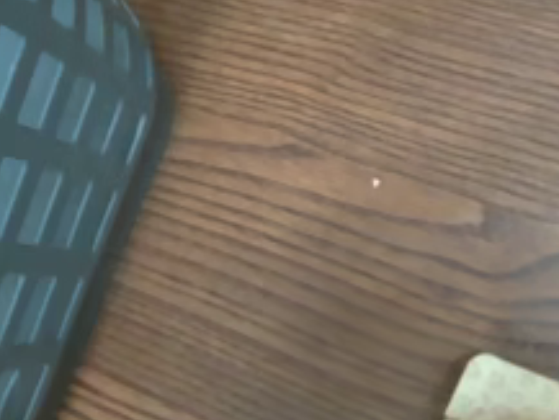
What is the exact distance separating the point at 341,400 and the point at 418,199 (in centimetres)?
8.5

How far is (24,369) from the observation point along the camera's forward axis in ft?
0.993

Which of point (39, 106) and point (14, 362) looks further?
point (14, 362)

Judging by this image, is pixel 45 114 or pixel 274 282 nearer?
pixel 45 114

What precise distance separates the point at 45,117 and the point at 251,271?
0.121 m

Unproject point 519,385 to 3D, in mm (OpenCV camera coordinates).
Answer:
(82, 60, 289)

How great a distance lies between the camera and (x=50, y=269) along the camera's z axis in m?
0.293

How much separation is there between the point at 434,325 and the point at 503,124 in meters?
0.082

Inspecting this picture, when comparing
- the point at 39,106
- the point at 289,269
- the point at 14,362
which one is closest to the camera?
the point at 39,106

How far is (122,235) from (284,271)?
75 mm

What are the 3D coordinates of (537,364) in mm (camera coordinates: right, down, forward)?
(94, 57, 309)

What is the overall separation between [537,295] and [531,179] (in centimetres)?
4.4

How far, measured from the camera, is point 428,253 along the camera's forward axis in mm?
327

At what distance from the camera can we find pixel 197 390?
0.350 metres

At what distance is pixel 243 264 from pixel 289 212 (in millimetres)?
29

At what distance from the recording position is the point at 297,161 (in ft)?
1.150

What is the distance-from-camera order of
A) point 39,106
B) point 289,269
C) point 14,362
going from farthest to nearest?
1. point 289,269
2. point 14,362
3. point 39,106

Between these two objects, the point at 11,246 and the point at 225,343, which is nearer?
the point at 11,246

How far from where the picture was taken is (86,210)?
306 millimetres

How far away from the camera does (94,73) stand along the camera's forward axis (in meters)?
0.280

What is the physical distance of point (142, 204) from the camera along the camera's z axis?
1.217ft

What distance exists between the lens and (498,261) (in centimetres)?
31.9

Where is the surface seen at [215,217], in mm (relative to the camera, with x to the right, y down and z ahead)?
(-28, 3, 359)
